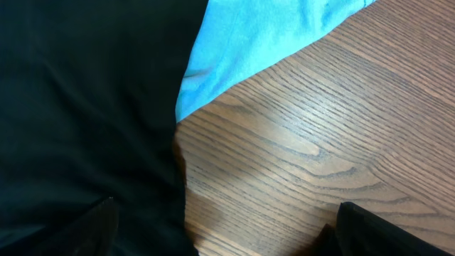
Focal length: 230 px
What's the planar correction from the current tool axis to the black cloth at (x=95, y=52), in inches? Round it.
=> 4 inches left; 2 inches up.
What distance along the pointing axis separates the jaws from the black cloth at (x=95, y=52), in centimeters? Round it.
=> 13 centimeters.
